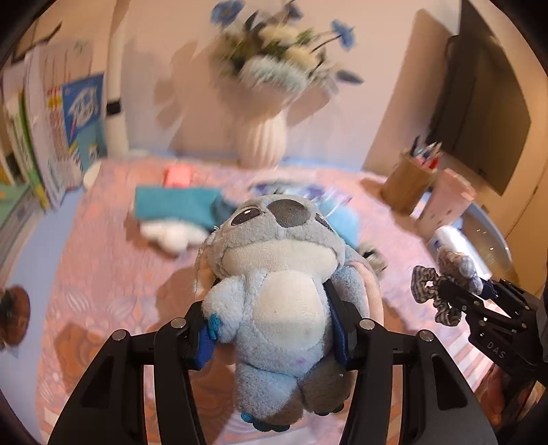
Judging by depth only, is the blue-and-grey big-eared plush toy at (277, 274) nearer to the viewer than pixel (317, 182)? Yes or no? Yes.
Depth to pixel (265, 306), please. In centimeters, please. 7.8 cm.
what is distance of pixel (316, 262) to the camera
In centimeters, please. 9.4 cm.
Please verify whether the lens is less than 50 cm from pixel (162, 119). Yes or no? Yes.
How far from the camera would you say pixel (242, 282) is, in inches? 3.4 in.
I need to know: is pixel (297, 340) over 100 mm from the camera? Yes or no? No.
